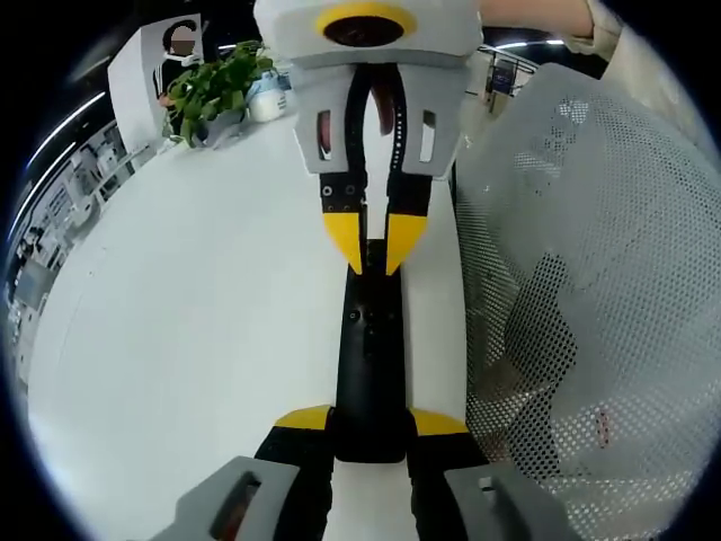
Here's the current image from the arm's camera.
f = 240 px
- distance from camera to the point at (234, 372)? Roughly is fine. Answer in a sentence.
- It's about 0.14 meters away.
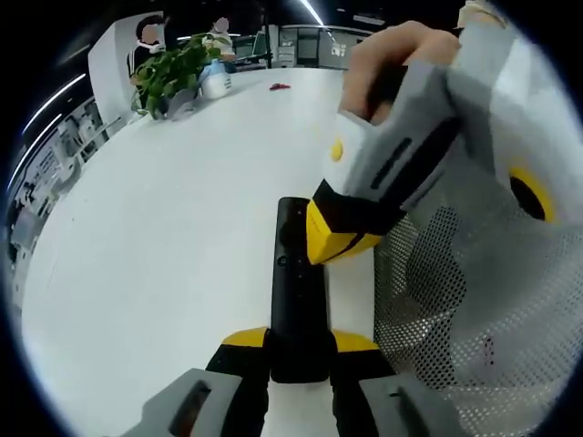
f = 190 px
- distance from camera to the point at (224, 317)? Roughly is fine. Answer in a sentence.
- It's about 0.13 meters away.
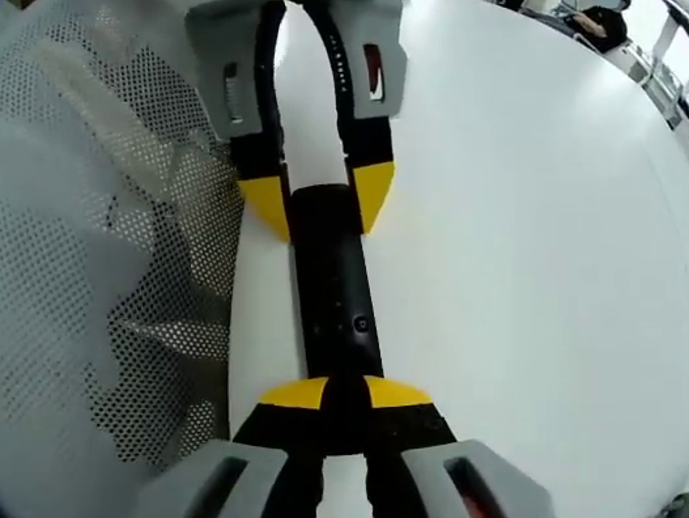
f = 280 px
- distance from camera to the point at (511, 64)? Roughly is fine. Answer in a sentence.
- It's about 0.25 meters away.
